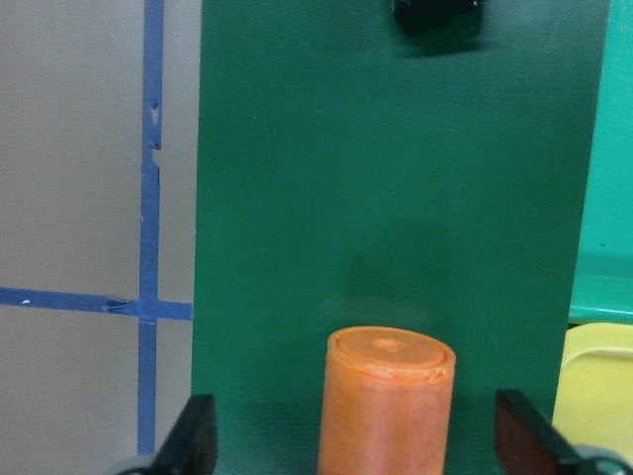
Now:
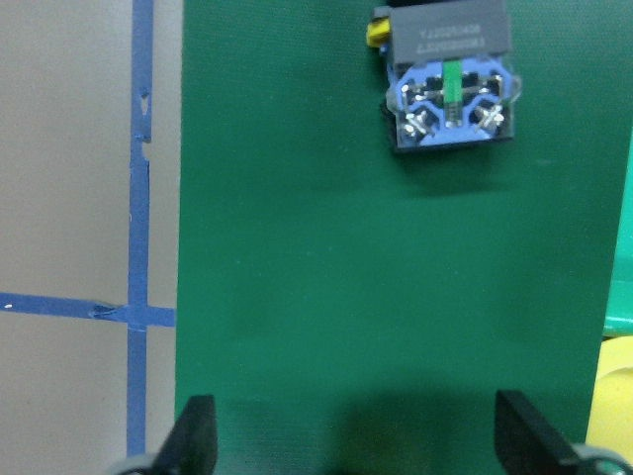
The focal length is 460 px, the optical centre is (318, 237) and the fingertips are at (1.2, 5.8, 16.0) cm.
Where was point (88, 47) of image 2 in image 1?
[101, 61]
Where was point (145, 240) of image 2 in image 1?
[156, 240]
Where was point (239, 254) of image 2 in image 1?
[255, 241]
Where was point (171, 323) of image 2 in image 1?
[181, 317]
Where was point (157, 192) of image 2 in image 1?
[168, 195]
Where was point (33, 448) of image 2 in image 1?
[47, 438]
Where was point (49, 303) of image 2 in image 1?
[65, 298]
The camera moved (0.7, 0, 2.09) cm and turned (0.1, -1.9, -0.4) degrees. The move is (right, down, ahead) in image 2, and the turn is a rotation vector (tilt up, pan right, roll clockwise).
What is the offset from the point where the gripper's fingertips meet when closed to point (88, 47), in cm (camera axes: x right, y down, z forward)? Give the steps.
Same point in image 1: (101, 61)
Lens distortion: small
Without the rotation = (101, 61) rotated by (-0.1, 1.9, 0.4) degrees = (121, 63)
Parallax in x = 121 - 88 = 33 px
Pixels from centre = 121 - 318 = -197 px
Depth = (focal length * move right - pixels from centre * move ahead) / parallax = (460 * 0.7 - (-197) * 2.09) / 33 = (322 - (-411.73)) / 33 = 733.73 / 33 = 22.2 cm
Right of the camera = (x - centre x) * depth / focal length = (88 - 318) * 22.2 / 460 = -11.1 cm
Down from the camera = (y - centre y) * depth / focal length = (47 - 237) * 22.2 / 460 = -9.2 cm
From the fingertips = (right, down, depth) - fingertips = (-11.1, -9.2, 22.2) - (1.2, 5.8, 16.0) = (-12.3, -15.0, 6.2) cm
Would closing now pinch that exact spot? no
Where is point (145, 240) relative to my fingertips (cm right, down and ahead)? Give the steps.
Same point in image 1: (156, 240)
Lens distortion: small
Without the rotation = (156, 240) rotated by (-0.1, 1.9, 0.4) degrees = (173, 240)
Parallax in x = 173 - 145 = 28 px
Pixels from centre = 173 - 318 = -145 px
Depth = (focal length * move right - pixels from centre * move ahead) / parallax = (460 * 0.7 - (-145) * 2.09) / 28 = (322 - (-303.05)) / 28 = 625.05 / 28 = 22.3 cm
Right of the camera = (x - centre x) * depth / focal length = (145 - 318) * 22.3 / 460 = -8.4 cm
Down from the camera = (y - centre y) * depth / focal length = (240 - 237) * 22.3 / 460 = 0.1 cm
From the fingertips = (right, down, depth) - fingertips = (-8.4, 0.1, 22.3) - (1.2, 5.8, 16.0) = (-9.6, -5.7, 6.3) cm
Would closing now pinch that exact spot? no
